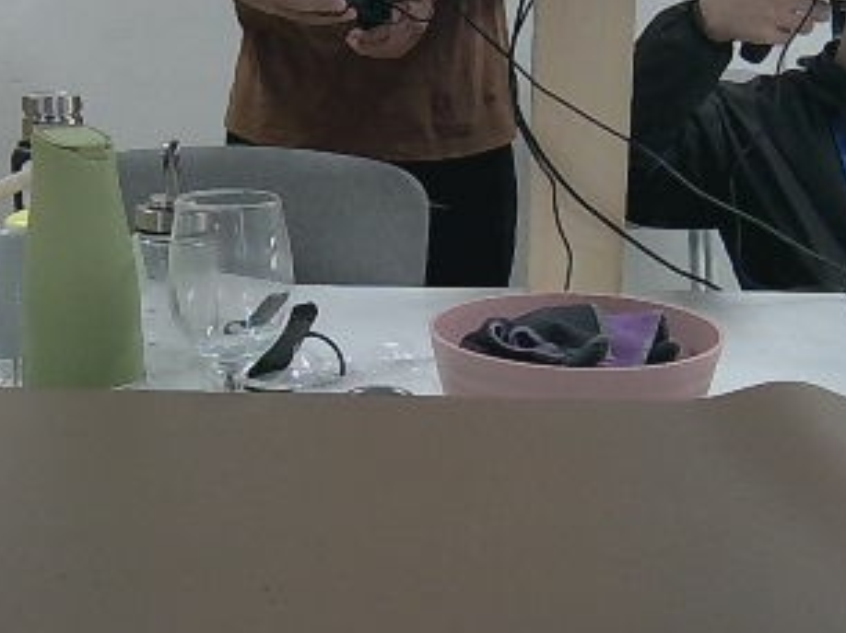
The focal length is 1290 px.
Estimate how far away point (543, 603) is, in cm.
47.1
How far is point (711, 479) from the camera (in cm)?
58.7
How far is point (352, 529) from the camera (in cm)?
53.4
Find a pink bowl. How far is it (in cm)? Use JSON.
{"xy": [465, 374], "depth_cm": 80.4}
